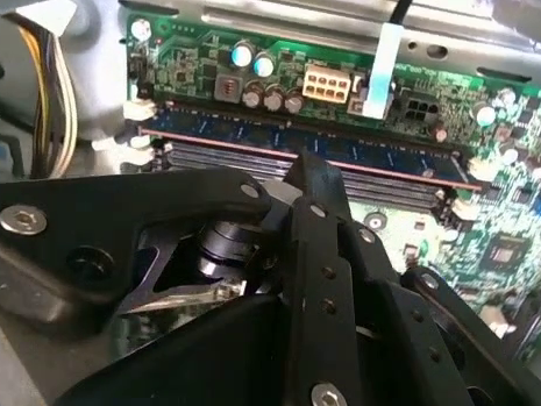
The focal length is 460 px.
Estimate how far from the lens the surface at (312, 301) is.
(A) 15.2cm
(B) 28.7cm
(C) 4.3cm
(D) 8.1cm
Answer: D
Which is nearest the camera out of the surface at (278, 315) and the surface at (194, 269)?
(A) the surface at (278, 315)
(B) the surface at (194, 269)
Answer: A
What's the as-the-crow-flies distance from the surface at (534, 1) to the surface at (312, 301)?
(A) 14.0cm
(B) 6.7cm
Answer: A
